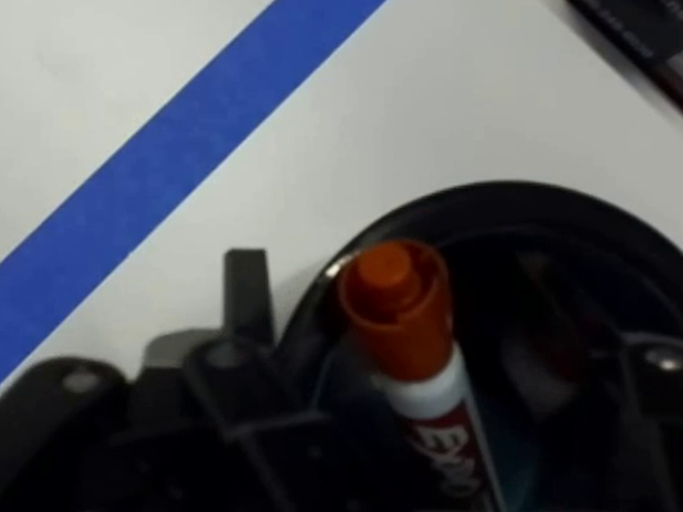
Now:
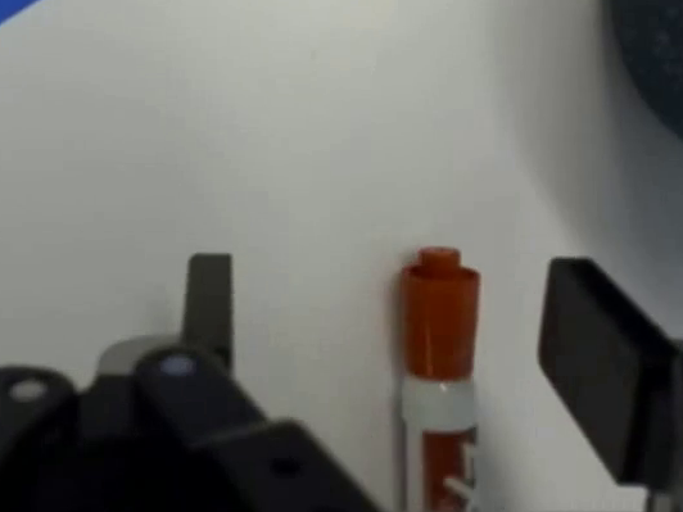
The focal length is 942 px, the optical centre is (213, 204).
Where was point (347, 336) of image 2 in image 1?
out of view
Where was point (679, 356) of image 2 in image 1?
on the gripper
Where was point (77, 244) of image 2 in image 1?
out of view
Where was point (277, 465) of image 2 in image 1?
on the gripper
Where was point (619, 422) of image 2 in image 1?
on the gripper
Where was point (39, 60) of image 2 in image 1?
out of view
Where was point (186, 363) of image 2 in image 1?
on the gripper
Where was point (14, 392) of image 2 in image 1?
on the gripper
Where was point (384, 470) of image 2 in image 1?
out of view
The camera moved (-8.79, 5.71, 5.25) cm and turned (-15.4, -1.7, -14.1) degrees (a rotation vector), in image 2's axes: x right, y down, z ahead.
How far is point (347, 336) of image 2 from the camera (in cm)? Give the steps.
In image 1: out of view, so can't triangulate
Depth: about 22.1 cm
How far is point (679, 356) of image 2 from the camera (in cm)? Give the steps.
In image 1: it moves with the camera, so can't triangulate
Depth: about 12.7 cm
